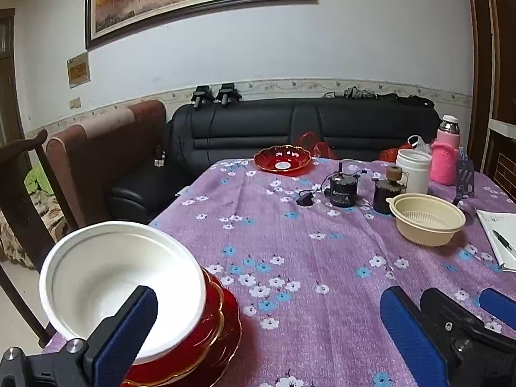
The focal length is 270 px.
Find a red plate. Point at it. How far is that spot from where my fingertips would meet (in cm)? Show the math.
Where the fingertips would meet: pixel (268, 279), depth ~ 13.1 cm
Red plate: pixel (280, 159), depth ~ 78.1 cm
Ahead = object depth - fingertip depth = 78.1 - 13.1 = 65.0 cm
Right of the fingertips ~ 3.5 cm
Down from the fingertips ~ -18.4 cm
Distance = sqrt(ahead**2 + right**2 + down**2) = sqrt(65.0**2 + 3.5**2 + (-18.4)**2) = 67.6 cm
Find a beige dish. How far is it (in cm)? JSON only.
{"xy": [417, 214], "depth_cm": 45.9}
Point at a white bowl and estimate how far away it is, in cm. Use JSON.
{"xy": [96, 266], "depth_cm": 22.7}
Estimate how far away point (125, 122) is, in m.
1.358
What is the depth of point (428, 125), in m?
1.395
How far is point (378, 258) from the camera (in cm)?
37.4
